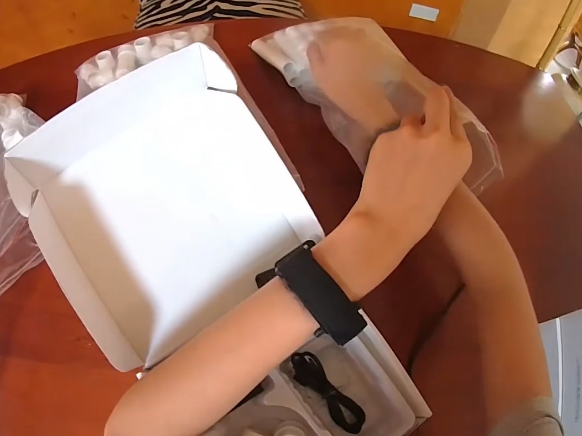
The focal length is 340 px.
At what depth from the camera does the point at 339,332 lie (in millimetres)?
188

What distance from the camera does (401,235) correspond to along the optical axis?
0.204 m

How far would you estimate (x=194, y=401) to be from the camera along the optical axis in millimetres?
177

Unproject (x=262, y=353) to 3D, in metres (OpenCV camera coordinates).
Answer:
(-0.016, 0.080, 0.189)

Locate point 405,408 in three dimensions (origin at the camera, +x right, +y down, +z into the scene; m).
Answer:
(0.100, 0.153, 0.238)

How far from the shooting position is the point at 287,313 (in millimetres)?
191

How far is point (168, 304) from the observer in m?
0.248

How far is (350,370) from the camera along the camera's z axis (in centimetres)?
29.3

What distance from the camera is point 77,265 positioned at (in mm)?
220

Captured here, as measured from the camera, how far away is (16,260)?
0.302 metres

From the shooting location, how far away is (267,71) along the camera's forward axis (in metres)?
0.466
